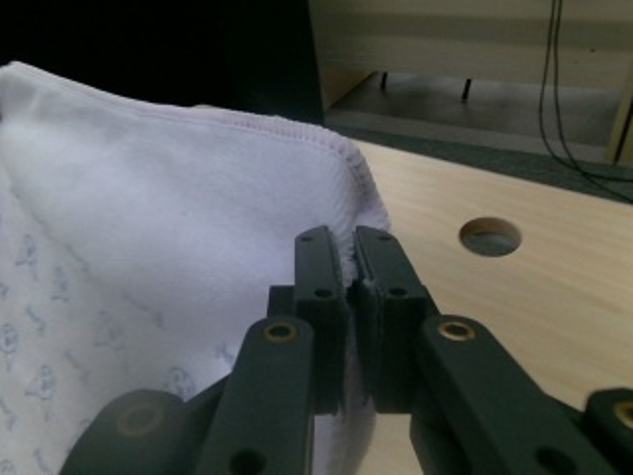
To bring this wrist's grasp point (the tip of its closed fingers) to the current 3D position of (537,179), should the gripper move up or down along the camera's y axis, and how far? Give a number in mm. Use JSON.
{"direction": "up", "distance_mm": 195}

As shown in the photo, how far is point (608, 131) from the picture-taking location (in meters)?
1.450

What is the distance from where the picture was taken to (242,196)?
158 mm

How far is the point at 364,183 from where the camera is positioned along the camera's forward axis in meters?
0.138

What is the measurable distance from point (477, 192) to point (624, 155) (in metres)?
1.230

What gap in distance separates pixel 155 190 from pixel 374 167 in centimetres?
33.4

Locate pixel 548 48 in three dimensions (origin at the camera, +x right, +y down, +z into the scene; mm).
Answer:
(680, -554, 1272)

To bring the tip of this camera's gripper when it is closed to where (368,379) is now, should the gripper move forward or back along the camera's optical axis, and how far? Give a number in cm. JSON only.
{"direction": "back", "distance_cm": 2.5}

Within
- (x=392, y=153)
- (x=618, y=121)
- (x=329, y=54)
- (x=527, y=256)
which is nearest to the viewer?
(x=527, y=256)

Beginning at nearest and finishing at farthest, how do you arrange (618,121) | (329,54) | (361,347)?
(361,347) → (618,121) → (329,54)

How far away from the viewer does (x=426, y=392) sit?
77 mm

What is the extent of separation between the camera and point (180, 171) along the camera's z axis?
6.91 inches

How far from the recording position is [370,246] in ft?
0.331

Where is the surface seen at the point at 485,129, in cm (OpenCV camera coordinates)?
(63.8, -40.7, 164.0)

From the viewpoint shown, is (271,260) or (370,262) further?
(271,260)

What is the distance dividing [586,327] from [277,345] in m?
0.296

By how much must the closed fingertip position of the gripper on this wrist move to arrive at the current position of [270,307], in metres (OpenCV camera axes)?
(-0.015, 0.005, -0.027)

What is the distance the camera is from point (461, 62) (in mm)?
1463

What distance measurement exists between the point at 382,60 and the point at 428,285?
58.06 inches

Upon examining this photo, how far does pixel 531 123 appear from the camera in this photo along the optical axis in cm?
160.1

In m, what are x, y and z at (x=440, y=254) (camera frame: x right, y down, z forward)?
(0.104, 0.014, 0.366)

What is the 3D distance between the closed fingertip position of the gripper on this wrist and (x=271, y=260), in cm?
3.4

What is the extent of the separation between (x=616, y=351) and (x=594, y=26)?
1241 millimetres

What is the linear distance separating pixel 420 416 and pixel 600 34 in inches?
57.33

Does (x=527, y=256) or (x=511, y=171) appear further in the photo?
(x=511, y=171)

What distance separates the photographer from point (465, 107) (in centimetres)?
177.6

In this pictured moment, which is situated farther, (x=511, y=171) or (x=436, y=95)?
(x=436, y=95)
